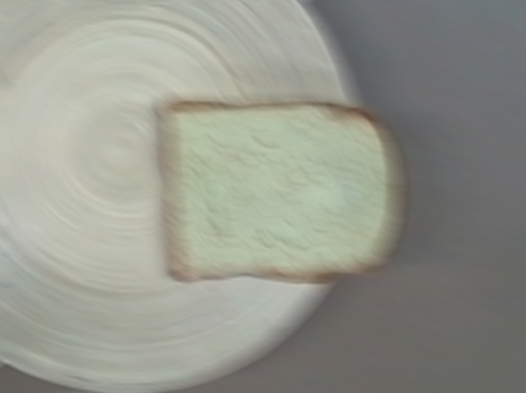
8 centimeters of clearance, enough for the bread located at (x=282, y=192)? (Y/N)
N.

